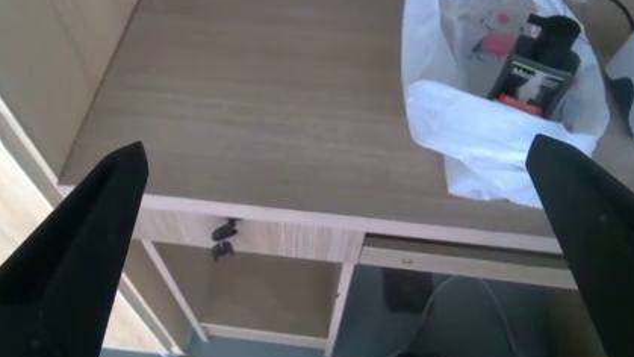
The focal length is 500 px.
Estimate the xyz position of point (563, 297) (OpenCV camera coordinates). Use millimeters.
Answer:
(540, 263, 1141)

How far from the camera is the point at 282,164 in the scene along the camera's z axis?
52.2 cm

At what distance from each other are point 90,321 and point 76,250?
0.051ft

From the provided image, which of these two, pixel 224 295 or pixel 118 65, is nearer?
pixel 118 65

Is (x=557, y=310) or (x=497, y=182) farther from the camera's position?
(x=557, y=310)

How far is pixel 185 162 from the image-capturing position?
1.694 ft

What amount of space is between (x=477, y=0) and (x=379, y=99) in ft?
0.614

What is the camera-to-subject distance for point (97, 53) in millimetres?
557

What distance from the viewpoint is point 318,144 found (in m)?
0.539

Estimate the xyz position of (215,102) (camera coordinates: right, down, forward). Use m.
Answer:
(-0.116, -0.086, 0.564)

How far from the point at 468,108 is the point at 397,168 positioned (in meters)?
0.131

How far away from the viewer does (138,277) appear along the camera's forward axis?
75.7 centimetres

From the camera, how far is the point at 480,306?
1.195 meters

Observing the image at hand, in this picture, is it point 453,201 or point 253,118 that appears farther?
point 253,118

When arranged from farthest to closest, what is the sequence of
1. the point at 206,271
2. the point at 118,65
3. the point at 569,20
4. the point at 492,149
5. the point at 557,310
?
1. the point at 557,310
2. the point at 206,271
3. the point at 118,65
4. the point at 569,20
5. the point at 492,149

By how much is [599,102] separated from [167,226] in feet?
1.552

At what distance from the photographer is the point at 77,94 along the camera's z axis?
0.522 m

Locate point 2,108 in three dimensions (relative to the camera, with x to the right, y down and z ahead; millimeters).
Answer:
(-264, -59, 405)

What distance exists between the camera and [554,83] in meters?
0.494

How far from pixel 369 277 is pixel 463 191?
75.7cm

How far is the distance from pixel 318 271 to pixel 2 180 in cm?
72.6

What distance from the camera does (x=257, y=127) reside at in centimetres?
54.8

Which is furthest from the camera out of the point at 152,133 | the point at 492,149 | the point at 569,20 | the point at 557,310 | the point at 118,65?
the point at 557,310
